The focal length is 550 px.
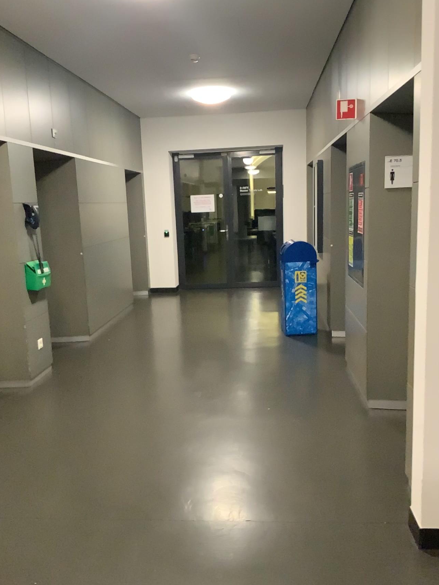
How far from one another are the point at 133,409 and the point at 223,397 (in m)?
0.71

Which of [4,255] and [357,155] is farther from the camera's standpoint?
[4,255]

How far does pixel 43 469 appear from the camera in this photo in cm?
323

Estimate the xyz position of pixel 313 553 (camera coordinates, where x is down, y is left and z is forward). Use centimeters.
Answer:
(113, -41, 237)

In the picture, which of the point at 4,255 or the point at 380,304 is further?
the point at 4,255

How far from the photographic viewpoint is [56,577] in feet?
7.51

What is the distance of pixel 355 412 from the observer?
392cm

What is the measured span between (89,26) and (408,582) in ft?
14.2

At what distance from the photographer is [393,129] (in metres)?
3.58

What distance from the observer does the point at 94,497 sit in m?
2.89

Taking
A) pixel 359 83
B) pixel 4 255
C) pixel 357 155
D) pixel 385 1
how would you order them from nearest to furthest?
1. pixel 385 1
2. pixel 359 83
3. pixel 357 155
4. pixel 4 255

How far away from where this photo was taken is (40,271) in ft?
15.9

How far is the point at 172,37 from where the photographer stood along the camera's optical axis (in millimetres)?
4771

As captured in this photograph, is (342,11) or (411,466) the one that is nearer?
(411,466)

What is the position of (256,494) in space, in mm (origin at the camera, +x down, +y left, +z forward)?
(1061, -197, 2872)

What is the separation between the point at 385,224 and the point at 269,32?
6.94ft

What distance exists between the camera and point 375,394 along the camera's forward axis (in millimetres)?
3980

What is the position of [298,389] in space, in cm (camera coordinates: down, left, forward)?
(78, -64, 443)

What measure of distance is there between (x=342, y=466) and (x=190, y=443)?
0.97 metres

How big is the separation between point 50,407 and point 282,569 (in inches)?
97.6

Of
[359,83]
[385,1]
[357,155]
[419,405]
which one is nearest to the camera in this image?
[419,405]

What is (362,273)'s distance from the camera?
3885 mm

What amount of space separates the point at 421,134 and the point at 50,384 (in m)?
3.69
